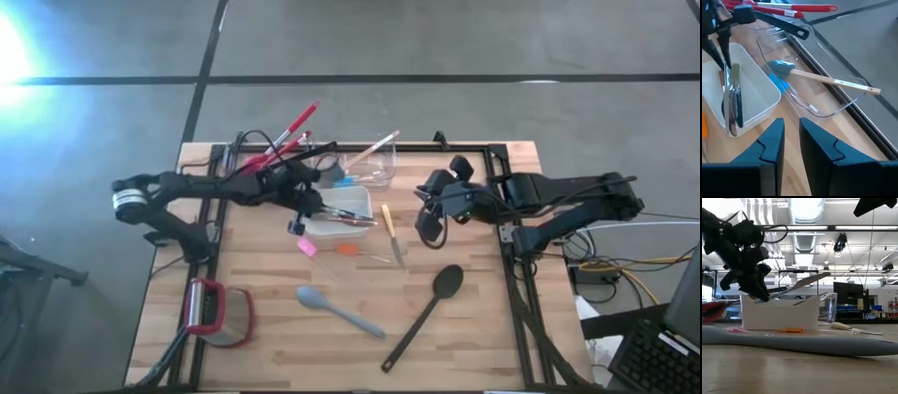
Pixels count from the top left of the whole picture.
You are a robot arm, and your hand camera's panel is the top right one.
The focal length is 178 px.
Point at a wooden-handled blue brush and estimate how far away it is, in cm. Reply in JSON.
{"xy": [822, 76], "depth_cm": 43.2}
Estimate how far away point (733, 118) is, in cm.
35.8
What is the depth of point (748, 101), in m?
0.442
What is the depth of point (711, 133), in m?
0.387
